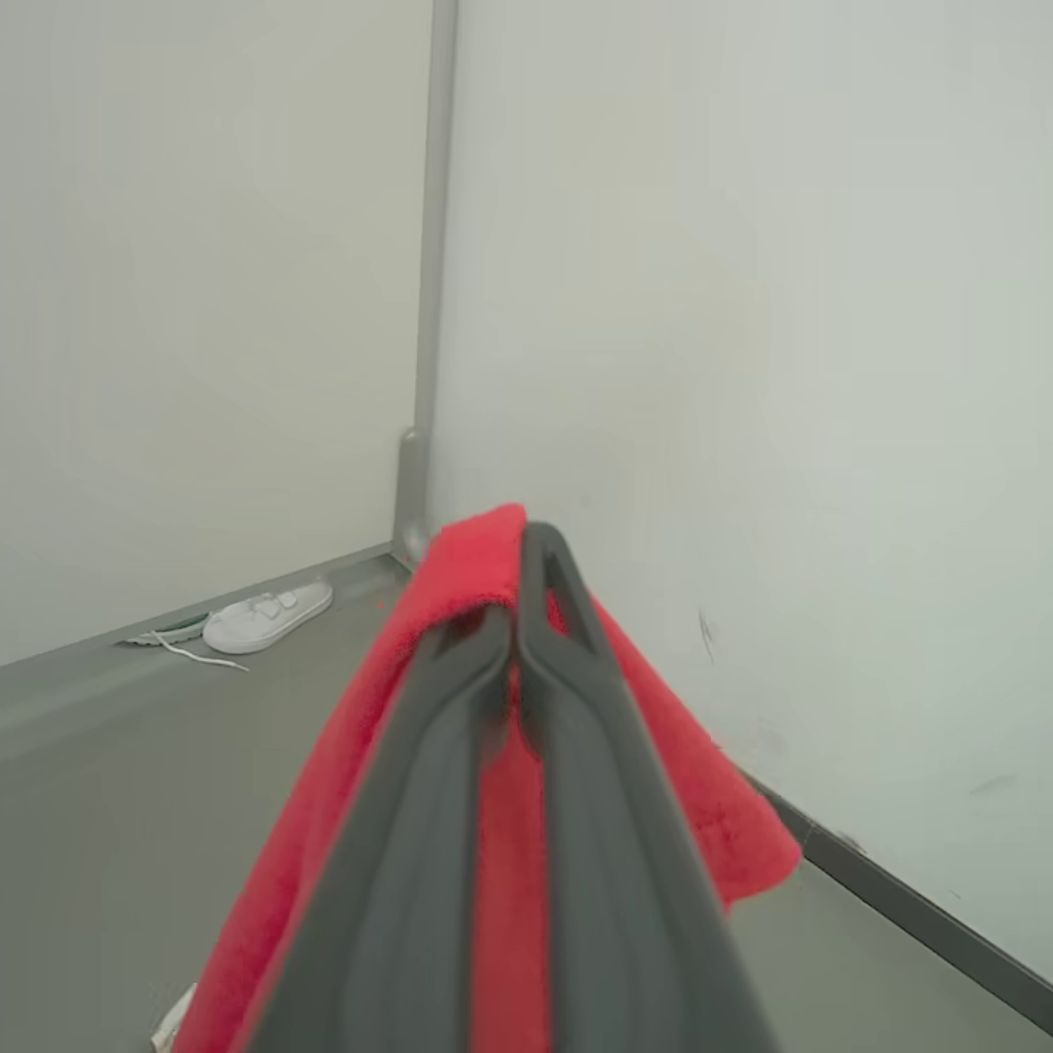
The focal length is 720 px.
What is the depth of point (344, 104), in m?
0.71
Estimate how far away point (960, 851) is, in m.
0.59
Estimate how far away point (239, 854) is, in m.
0.66
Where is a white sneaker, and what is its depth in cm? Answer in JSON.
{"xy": [252, 623], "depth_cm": 89.9}
